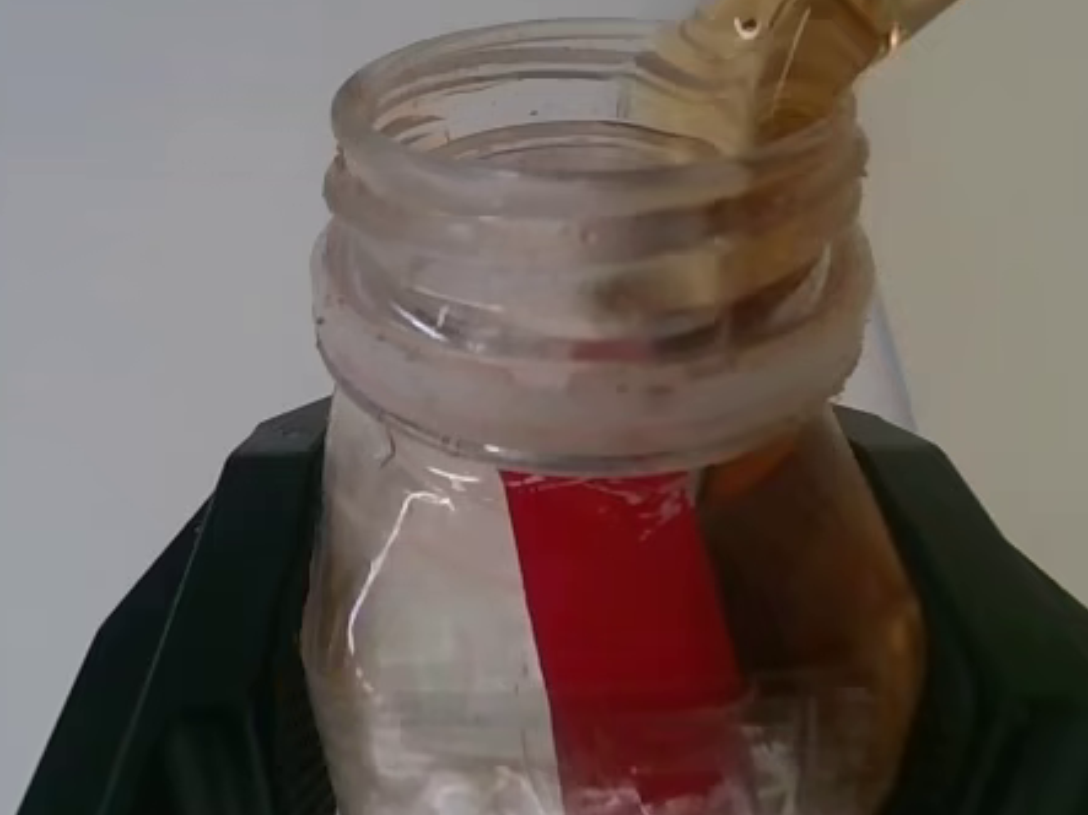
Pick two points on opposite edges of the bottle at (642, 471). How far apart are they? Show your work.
True size ≈ 3.8 cm
Opposite edges: (325, 471), (858, 471)
Size in the image = 858 − 325 = 533 px
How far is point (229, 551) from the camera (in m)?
0.068
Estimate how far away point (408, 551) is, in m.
0.066
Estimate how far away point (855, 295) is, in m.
0.073
